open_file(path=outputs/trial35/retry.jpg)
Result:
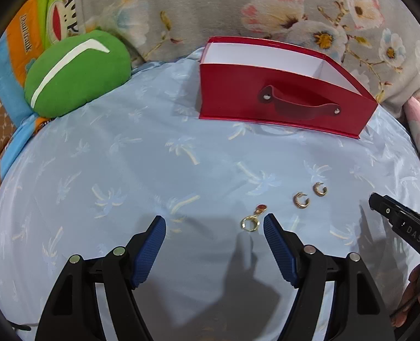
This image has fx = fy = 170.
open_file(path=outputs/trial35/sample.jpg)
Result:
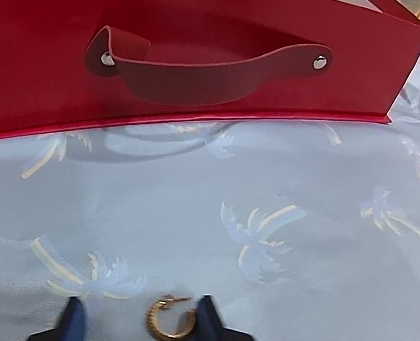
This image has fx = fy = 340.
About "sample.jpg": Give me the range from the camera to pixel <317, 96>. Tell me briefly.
23.5 cm or so.
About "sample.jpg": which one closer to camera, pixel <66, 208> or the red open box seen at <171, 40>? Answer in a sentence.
Pixel <66, 208> is nearer.
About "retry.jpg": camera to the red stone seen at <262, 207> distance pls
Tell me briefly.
Somewhere near 15.2 cm.
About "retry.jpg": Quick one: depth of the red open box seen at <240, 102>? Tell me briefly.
Roughly 23.4 cm from the viewpoint.
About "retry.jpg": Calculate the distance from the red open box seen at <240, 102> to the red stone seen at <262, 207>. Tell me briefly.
Estimated: 15.8 cm.
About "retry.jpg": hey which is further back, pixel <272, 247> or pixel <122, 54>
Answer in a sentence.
Pixel <122, 54>, it's more distant.
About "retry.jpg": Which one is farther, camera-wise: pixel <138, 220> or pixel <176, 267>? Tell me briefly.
Pixel <138, 220>, by depth.
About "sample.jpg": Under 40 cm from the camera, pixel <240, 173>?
yep
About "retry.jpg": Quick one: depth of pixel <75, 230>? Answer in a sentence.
The camera is 12.7 cm from pixel <75, 230>.
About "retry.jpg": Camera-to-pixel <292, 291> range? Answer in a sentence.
It's roughly 9.8 cm from the lens.
